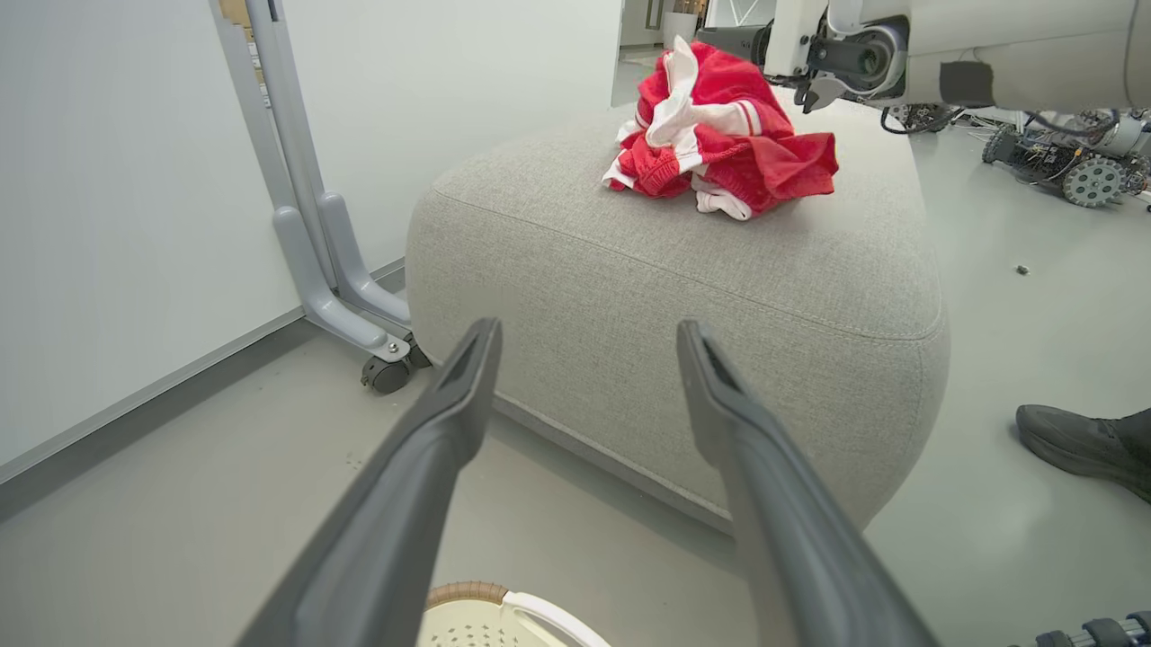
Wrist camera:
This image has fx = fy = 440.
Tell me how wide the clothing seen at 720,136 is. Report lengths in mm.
139 mm.
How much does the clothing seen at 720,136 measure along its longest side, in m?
0.198 m.
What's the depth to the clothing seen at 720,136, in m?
0.387 m.
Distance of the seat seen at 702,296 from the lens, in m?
0.356 m.
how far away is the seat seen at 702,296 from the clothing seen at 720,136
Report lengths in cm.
14.9 cm.
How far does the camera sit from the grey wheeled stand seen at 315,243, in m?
0.662 m.
